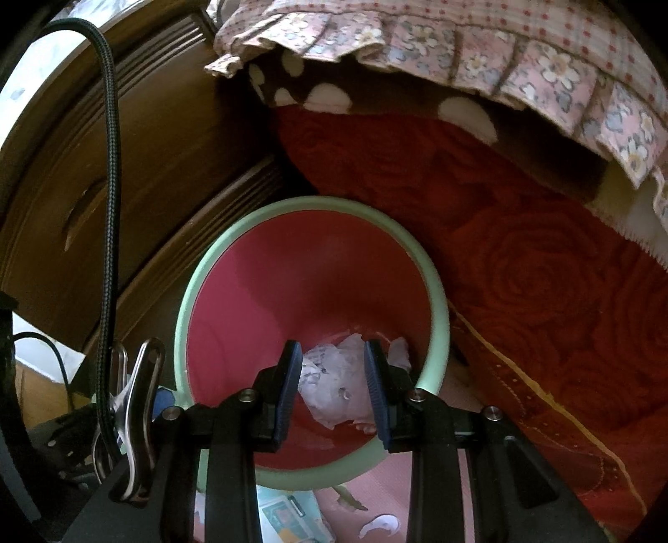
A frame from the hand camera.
Out of point 188,242 and point 123,214, the one further from the camera is point 188,242.
Seen from the camera, point 218,248 lies at a depth of 220 millimeters.
Judging by eye, point 143,326 is 250 millimeters from the camera.
